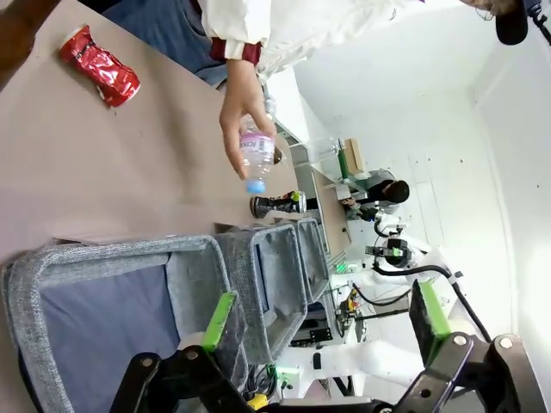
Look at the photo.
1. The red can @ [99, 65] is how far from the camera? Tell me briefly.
Depth: 0.32 m.
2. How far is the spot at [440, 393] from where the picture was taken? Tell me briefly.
The camera is 0.06 m from the spot at [440, 393].
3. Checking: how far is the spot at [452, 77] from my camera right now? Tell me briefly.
It's about 2.84 m away.
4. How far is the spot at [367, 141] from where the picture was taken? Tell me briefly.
Estimated at 3.55 m.
